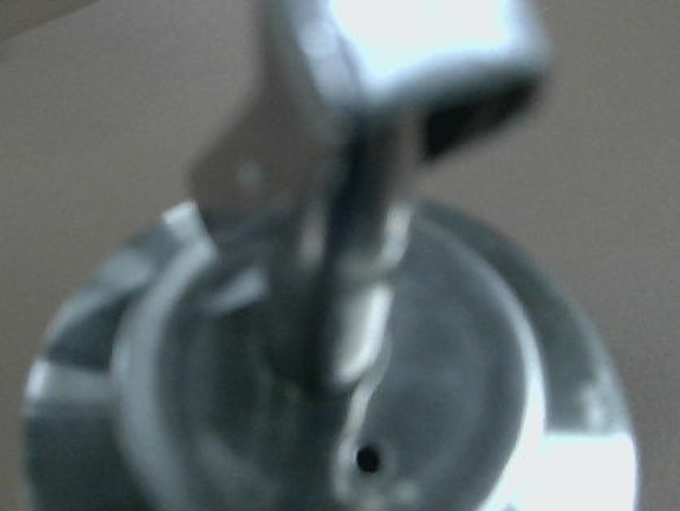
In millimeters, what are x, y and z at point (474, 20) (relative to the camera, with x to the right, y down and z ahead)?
(14, -24, 79)

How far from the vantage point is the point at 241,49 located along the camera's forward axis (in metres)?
0.325

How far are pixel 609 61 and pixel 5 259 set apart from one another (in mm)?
255

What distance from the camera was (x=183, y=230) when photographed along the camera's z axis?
12.7cm

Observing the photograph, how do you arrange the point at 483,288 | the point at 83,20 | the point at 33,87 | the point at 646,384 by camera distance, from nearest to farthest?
the point at 483,288
the point at 646,384
the point at 33,87
the point at 83,20

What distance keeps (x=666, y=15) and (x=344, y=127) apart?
12.52 inches

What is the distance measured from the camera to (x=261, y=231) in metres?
0.102

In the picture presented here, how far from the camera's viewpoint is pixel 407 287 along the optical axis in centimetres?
13.0

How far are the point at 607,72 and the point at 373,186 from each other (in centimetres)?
27.1

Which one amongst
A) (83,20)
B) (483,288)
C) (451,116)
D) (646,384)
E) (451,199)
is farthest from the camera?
(83,20)

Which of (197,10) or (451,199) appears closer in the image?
(451,199)

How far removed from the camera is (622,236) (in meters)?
0.276

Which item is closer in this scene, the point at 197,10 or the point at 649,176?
the point at 649,176

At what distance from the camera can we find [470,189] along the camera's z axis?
28.6cm

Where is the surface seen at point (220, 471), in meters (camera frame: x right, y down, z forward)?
(-0.017, 0.030, 0.105)

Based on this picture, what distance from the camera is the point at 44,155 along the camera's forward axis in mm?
288

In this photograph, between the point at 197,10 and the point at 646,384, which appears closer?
the point at 646,384

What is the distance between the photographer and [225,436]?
0.108 m

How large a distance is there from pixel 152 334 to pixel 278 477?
2.9 centimetres

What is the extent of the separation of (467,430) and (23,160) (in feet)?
0.753

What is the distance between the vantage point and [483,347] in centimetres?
12.7

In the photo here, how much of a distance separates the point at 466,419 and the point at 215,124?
0.685ft

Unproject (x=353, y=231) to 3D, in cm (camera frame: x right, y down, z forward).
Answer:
(0.2, -0.3, 8.9)
